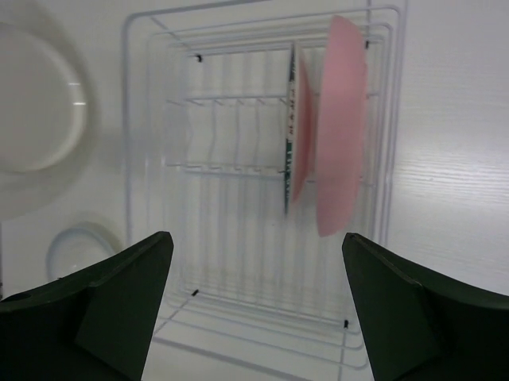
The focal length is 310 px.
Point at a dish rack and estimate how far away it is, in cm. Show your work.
Pixel: (255, 281)
Edge pixels: (253, 365), (264, 18)
Size in the image = √((264 − 253)² + (365 − 18)²) = 347 px
True size ≈ 51.0 cm
Distance = focal length × true size ÷ size in the image = 310 × 51.0 ÷ 347 = 45.6 cm
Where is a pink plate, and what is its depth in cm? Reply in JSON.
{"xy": [342, 114], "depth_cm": 21.1}
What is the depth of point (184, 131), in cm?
48.0
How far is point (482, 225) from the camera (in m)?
0.357
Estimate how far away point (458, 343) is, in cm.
6.4
